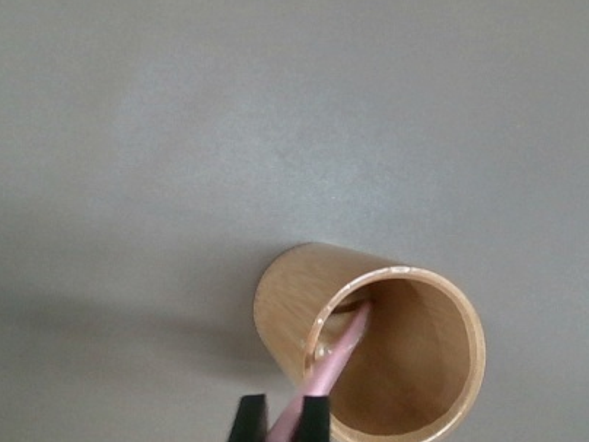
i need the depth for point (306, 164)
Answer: 340mm
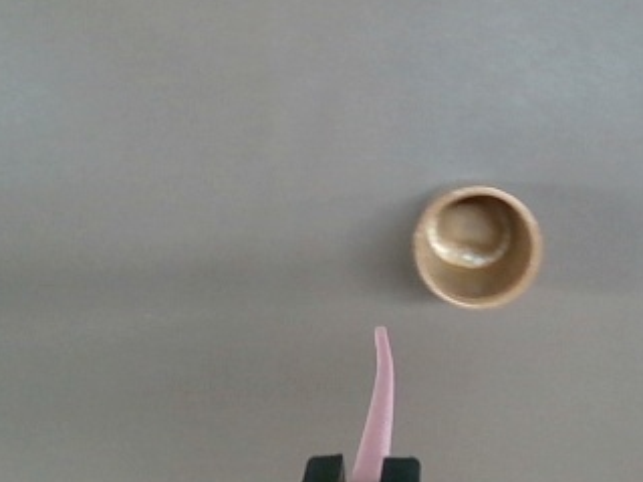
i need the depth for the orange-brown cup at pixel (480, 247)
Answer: 595mm
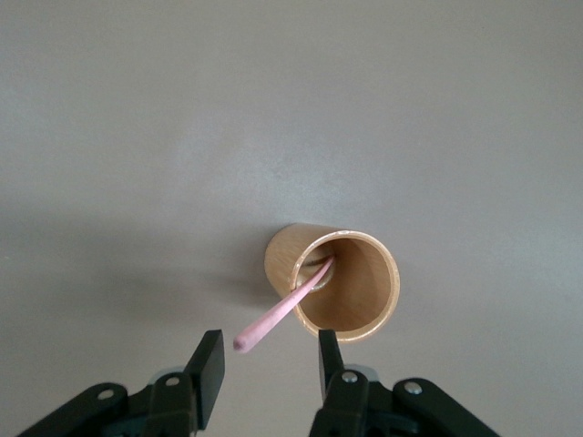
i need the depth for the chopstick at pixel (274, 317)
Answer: 181mm
